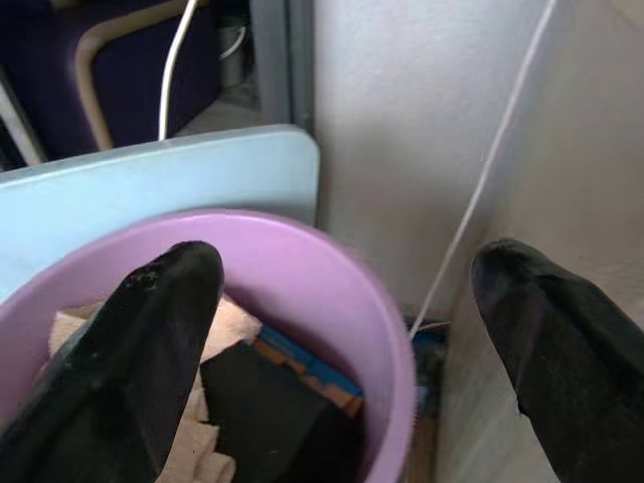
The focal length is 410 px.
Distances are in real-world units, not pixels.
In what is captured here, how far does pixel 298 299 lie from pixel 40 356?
23.1 cm

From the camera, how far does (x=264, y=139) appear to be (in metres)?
0.430

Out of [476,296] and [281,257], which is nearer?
[476,296]

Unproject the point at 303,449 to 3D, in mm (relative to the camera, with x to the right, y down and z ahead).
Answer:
(-16, 160, 310)

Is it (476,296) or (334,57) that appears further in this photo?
(334,57)

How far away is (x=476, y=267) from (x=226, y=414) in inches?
11.39

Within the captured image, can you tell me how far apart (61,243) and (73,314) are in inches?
3.16

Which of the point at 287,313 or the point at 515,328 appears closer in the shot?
the point at 515,328

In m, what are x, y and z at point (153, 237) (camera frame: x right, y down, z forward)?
(-0.170, -0.002, 0.404)

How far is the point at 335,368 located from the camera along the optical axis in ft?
1.324

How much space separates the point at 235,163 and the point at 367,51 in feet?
1.144

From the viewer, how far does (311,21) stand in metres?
0.632

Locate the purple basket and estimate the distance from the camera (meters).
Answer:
(387, 343), 0.293 meters

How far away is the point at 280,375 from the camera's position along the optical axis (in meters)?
0.357

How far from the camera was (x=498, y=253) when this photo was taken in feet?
0.320

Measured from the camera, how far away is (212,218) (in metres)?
0.406

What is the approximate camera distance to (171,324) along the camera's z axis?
2.83 inches

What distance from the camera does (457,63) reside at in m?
0.633
